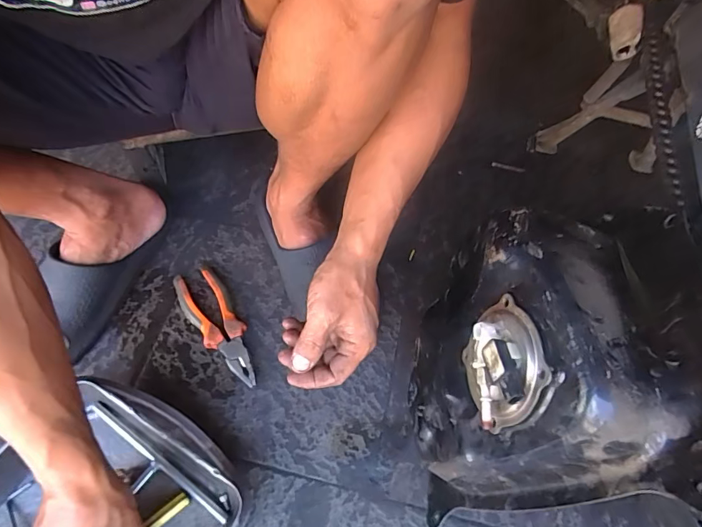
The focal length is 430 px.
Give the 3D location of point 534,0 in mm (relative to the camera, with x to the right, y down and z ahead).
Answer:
(377, -539, 884)

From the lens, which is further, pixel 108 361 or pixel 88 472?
pixel 108 361

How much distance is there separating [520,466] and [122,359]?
0.454 m

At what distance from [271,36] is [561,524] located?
556 mm

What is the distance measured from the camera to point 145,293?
0.566 metres

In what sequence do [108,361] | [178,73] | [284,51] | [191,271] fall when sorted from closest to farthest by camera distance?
[284,51]
[178,73]
[108,361]
[191,271]

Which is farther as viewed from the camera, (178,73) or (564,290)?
(178,73)

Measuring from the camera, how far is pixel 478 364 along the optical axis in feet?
1.136

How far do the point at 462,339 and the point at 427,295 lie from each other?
0.208 meters

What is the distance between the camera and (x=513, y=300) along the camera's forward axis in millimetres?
327

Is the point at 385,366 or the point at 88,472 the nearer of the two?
the point at 88,472

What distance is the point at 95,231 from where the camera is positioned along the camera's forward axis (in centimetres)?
49.9

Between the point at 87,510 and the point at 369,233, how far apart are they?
1.070 ft

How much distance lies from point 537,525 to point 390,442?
0.178 m

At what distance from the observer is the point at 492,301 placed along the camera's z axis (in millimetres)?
359

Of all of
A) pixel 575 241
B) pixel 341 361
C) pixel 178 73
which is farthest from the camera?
pixel 178 73

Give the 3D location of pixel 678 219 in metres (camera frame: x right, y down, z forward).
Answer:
(0.241, -0.032, 0.316)

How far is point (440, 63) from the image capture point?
1.302 feet

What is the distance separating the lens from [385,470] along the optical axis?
485 mm

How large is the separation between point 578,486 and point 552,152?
61.3 centimetres

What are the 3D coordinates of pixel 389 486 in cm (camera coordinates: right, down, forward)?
(4.3, 24.7, 47.7)

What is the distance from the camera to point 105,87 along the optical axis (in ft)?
1.417

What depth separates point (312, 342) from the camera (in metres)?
0.367
